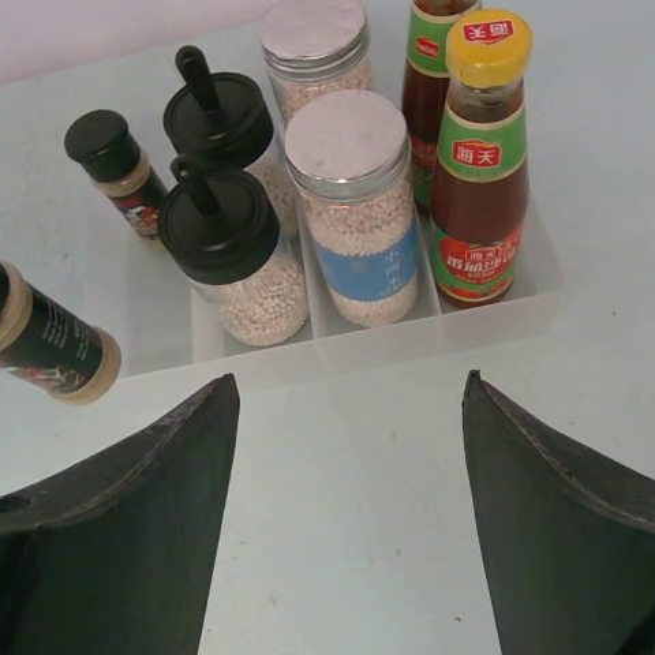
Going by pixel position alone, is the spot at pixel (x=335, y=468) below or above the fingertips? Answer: Below.
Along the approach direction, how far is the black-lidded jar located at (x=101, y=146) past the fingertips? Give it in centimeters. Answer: Approx. 22.4 cm.
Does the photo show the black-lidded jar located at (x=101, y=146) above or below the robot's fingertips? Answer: Above.
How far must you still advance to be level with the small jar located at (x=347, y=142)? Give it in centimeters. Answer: Approx. 15.1 cm.
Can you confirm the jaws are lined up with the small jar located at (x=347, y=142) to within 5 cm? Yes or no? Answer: Yes.
